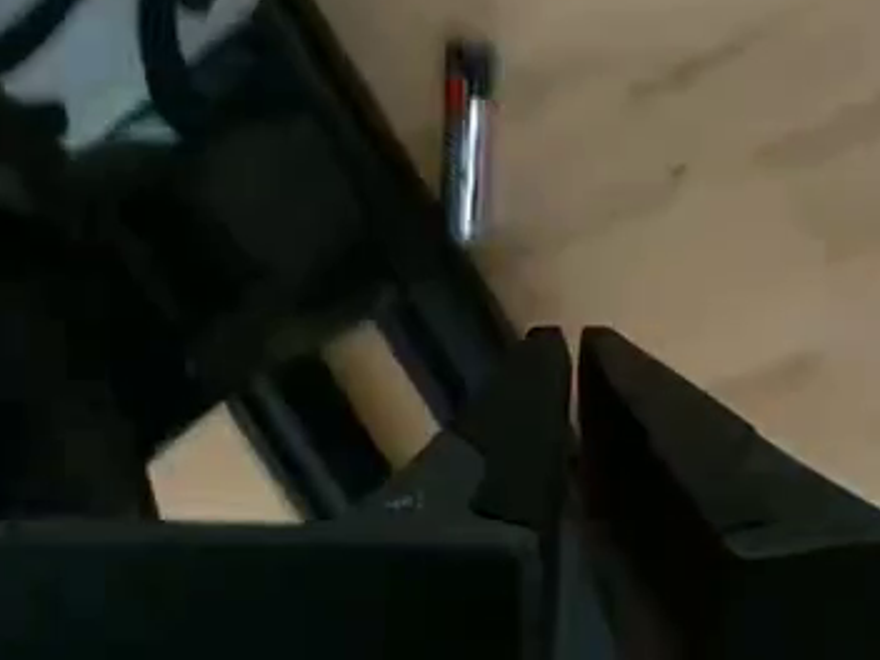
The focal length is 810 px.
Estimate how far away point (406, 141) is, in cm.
17.2
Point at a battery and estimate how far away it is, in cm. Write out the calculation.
Location: (466, 143)
Edges: (464, 243), (470, 41)
Size in pixels = sqrt((470 - 464)**2 + (243 - 41)**2) = 202 px
Real size ~ 4.2 cm
Distance from the camera = focal length * real size / size in pixels = 810 * 4.2 / 202 = 16.8 cm
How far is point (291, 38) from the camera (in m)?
0.163
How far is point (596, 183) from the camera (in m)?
0.160
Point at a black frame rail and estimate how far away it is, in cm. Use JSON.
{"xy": [343, 136], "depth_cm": 16.8}
